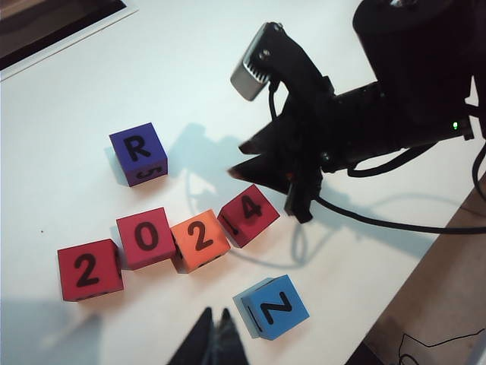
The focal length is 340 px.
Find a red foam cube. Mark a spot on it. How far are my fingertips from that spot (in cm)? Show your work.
Where the fingertips would meet: at (215, 321), depth ~ 9.5 cm
Red foam cube: at (248, 213), depth ~ 40.1 cm
Ahead = object depth - fingertip depth = 40.1 - 9.5 = 30.6 cm
Right of the fingertips ~ 0.8 cm
Down from the fingertips ~ -0.3 cm
Total distance = sqrt(ahead**2 + right**2 + down**2) = sqrt(30.6**2 + 0.8**2 + (-0.3)**2) = 30.6 cm
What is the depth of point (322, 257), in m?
0.454
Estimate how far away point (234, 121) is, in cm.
49.6
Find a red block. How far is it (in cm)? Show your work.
Position in the image: (89, 271)
Edges: (84, 244), (94, 296)
Apparent span = sqrt((94 - 84)**2 + (296 - 244)**2) = 53 px
True span ~ 5.2 cm
Depth = focal length * true span / apparent span = 340 * 5.2 / 53 = 33.4 cm
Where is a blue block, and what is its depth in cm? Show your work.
Position in the image: (137, 146)
Edges: (131, 128), (149, 179)
Apparent span = sqrt((149 - 131)**2 + (179 - 128)**2) = 54 px
True span ~ 6.4 cm
Depth = focal length * true span / apparent span = 340 * 6.4 / 54 = 40.3 cm
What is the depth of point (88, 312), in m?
0.378
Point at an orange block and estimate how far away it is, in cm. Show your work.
Position in the image: (200, 239)
Edges: (177, 251), (222, 229)
Apparent span = sqrt((222 - 177)**2 + (251 - 229)**2) = 50 px
True span ~ 5.4 cm
Depth = focal length * true span / apparent span = 340 * 5.4 / 50 = 36.7 cm
